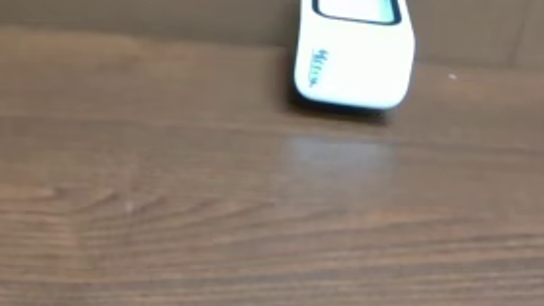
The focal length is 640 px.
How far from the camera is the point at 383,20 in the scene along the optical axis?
50.8 centimetres

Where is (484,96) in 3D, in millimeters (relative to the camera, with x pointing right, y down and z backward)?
(190, -52, -587)

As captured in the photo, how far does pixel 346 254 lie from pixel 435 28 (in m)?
0.34

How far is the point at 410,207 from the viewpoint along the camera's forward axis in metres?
0.43

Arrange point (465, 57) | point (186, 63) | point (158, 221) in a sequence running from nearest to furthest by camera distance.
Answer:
point (158, 221)
point (186, 63)
point (465, 57)

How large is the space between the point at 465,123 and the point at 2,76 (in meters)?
0.38

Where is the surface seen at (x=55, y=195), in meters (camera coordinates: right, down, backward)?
(-0.134, 0.026, -0.383)

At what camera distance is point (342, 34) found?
48.8cm

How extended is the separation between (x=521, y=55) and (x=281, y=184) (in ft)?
1.16

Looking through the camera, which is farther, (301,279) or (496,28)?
(496,28)

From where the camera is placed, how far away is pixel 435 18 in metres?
0.63

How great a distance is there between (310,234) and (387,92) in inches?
6.29

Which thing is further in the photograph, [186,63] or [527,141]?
[186,63]

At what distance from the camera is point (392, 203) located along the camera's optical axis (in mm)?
428

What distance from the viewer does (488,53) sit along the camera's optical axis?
650mm

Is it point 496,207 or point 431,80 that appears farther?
point 431,80

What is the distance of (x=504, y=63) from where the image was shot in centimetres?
65.7

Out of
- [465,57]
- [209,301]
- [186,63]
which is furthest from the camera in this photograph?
[465,57]

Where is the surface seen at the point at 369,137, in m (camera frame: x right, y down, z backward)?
(0.074, -0.012, -0.497)

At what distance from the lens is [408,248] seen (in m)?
0.39

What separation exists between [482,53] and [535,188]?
223 millimetres

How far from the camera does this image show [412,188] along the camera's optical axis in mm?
447

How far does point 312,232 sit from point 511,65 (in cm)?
37.2
